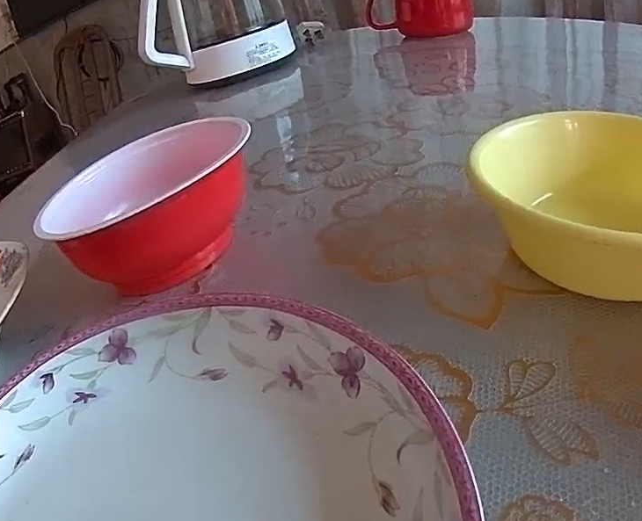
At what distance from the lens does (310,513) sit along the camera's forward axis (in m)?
0.134

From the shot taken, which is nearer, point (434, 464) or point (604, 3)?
point (434, 464)

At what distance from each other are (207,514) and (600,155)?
8.59 inches

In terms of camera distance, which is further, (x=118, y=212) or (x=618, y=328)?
(x=118, y=212)

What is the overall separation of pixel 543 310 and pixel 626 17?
1.667 meters

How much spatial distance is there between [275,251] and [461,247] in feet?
0.284

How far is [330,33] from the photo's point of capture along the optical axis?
2.368 ft

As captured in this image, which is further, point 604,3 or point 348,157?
point 604,3

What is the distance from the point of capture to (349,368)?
15.2cm

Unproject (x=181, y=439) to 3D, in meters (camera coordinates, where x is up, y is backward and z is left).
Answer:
(-0.056, -0.168, 0.048)

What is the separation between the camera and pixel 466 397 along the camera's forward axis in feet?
0.520

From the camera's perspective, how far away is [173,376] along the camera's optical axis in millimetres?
188

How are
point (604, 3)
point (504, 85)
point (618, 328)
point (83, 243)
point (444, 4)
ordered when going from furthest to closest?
point (604, 3) > point (444, 4) > point (504, 85) > point (83, 243) > point (618, 328)

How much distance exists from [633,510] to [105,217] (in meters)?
0.280

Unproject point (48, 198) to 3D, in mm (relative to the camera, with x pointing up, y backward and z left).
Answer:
(74, -465, 256)

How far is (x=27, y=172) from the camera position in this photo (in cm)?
235.8

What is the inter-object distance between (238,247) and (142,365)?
93mm

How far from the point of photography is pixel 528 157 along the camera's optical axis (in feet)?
0.736

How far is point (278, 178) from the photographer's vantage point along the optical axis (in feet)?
1.086

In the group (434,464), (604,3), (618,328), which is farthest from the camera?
(604,3)

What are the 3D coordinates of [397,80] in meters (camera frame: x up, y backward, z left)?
(0.162, -0.459, -0.059)

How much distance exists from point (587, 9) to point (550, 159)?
1.615 metres

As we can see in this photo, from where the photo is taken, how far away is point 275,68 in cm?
60.5
